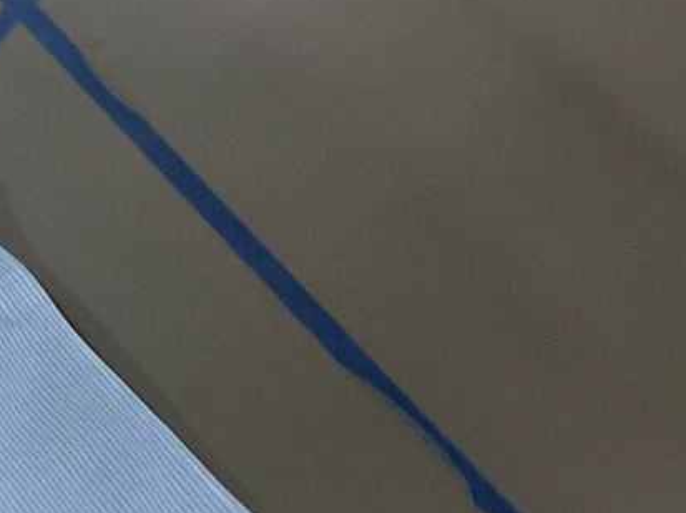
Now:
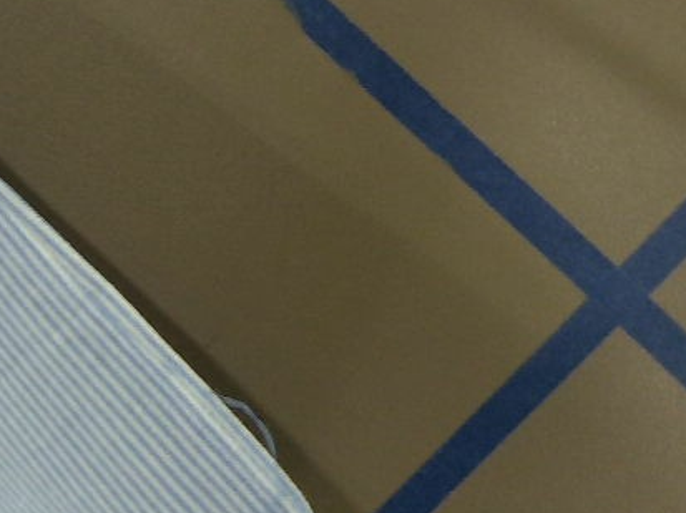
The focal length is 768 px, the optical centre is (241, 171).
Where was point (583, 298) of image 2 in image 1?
out of view
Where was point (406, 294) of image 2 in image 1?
out of view
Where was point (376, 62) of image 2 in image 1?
out of view
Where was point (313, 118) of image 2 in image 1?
out of view
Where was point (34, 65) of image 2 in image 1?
out of view
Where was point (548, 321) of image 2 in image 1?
out of view
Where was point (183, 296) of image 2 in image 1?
out of view
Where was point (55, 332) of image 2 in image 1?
out of view
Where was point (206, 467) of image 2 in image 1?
out of view
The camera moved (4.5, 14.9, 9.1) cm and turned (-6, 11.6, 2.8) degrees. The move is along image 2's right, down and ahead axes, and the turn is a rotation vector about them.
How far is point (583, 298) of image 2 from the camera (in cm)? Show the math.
Match in image 1: out of view, so can't triangulate
Depth by eye ≈ 18.9 cm
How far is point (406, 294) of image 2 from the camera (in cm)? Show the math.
Match in image 1: out of view, so can't triangulate
Depth by eye ≈ 19.2 cm
